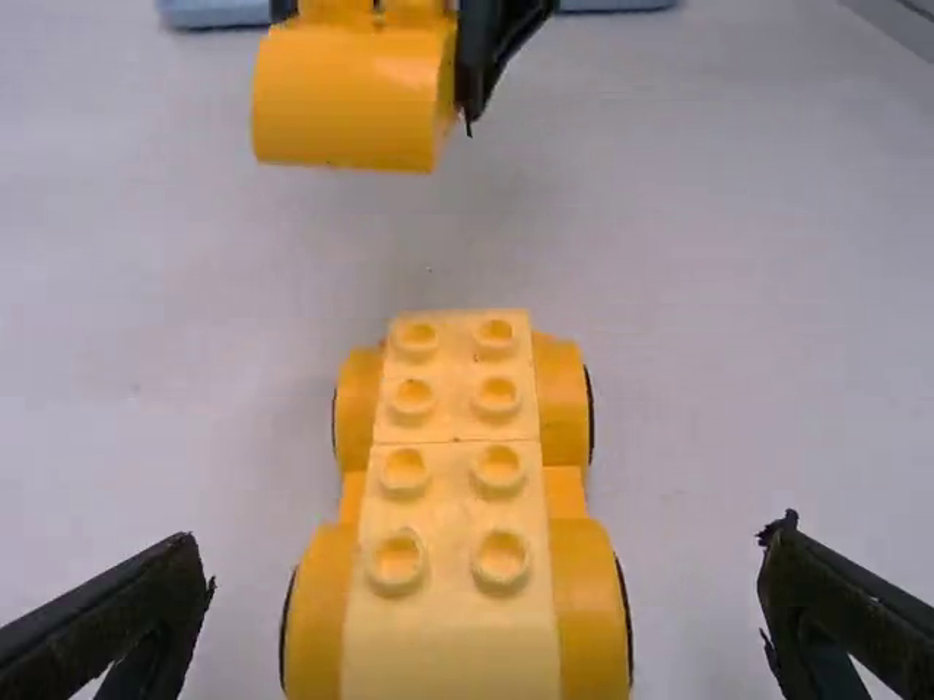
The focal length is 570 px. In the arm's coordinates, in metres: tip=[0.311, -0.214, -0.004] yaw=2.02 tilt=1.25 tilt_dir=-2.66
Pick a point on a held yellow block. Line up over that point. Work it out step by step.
Held yellow block: at (352, 95)
Where the gripper would land: (482, 562)
Gap right in the image ≈ -0.015 m
Gap up in the image ≈ 0.055 m
Image right, in the arm's axes = (cos(yaw), sin(yaw)) = (cos(2.02), sin(2.02)) = (-0.434, 0.901)
Image up, in the arm's axes = (-sin(yaw), cos(yaw)) = (-0.901, -0.434)
Move = gap right · image right + gap up · image up = -0.015 · (-0.434, 0.901) + 0.055 · (-0.901, -0.434) = (-0.043, -0.037) m
Target = tip + move = (0.311, -0.214) + (-0.043, -0.037) = (0.268, -0.251) m
Length of the move = √((-0.043)² + (-0.037)²) = 0.057 m
Lined up before the move (within 0.02 m)? 0.057 ≥ 0.02, so no
